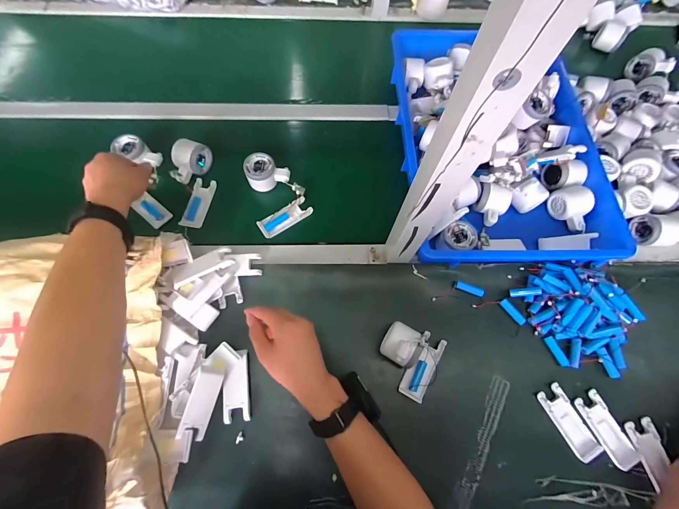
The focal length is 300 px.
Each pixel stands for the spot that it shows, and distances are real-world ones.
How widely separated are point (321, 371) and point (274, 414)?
0.141m

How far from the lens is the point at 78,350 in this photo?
0.260 meters

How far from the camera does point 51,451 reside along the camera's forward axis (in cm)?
22.3

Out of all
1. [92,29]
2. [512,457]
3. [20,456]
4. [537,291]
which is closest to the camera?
[20,456]

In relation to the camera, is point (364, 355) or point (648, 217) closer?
point (364, 355)

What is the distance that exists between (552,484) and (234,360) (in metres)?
0.512

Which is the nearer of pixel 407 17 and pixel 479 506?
pixel 479 506

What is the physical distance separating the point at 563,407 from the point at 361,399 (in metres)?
0.330

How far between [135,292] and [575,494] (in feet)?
2.350

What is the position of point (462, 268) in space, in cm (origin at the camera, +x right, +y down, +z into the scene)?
(23.7, 2.7, 58.4)

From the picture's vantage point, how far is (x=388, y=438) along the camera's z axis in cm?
45.7

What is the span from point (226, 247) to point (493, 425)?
528 mm

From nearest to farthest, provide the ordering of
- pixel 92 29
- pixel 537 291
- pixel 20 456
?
pixel 20 456
pixel 537 291
pixel 92 29

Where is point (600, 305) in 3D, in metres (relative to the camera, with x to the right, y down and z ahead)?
(0.423, 0.083, 0.492)

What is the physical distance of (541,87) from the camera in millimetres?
643

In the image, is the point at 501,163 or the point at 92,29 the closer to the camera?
the point at 501,163

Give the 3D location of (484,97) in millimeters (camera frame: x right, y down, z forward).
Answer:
(103, -112, 216)

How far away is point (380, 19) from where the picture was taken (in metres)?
0.836

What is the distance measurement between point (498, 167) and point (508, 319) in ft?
0.932

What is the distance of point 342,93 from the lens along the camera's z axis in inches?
41.19

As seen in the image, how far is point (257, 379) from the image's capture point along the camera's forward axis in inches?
19.38

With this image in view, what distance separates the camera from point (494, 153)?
0.552 meters

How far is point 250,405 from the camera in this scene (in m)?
0.477
